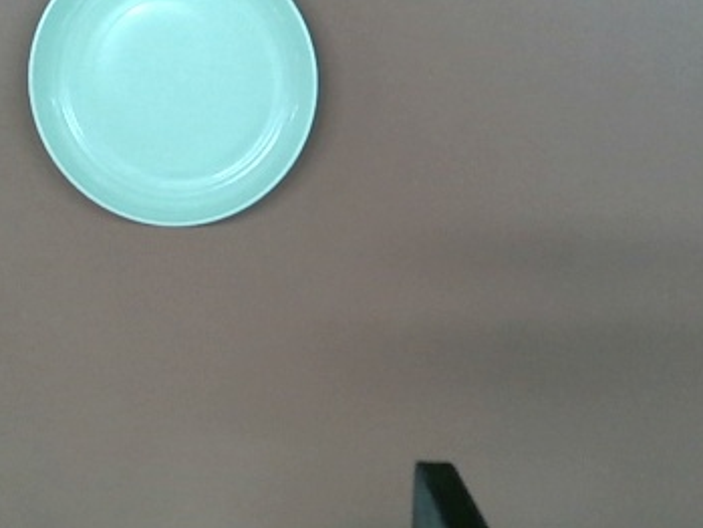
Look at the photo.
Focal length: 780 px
Query: Give me the range from the camera to the green plate at [172, 79]. (in cm) Format: JSON
Result: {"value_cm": 53.5}
Query: does point [198, 516] exceed 160 centimeters in distance from the camera
Format: JSON
Result: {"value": false}
Query: Quick one: point [641, 337] or point [305, 115], which is farther out from the camera? Format: JSON
Result: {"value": "point [641, 337]"}
Query: So how far is point [665, 71] from the green plate at [172, 79] (cm)? Format: JSON
Result: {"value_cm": 35.3}
Query: Can you tell how far point [93, 305] is from the camera (cm)? Format: JSON
Result: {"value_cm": 58.0}
Query: Estimate the camera's range to point [665, 71]. (in cm) Format: JSON
Result: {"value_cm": 58.1}
Query: distance from camera to point [407, 57] (cm)? Format: JSON
Result: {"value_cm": 55.6}
Query: Give the depth of point [552, 244] relative to the camera. (in cm) Format: JSON
Result: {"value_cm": 60.8}
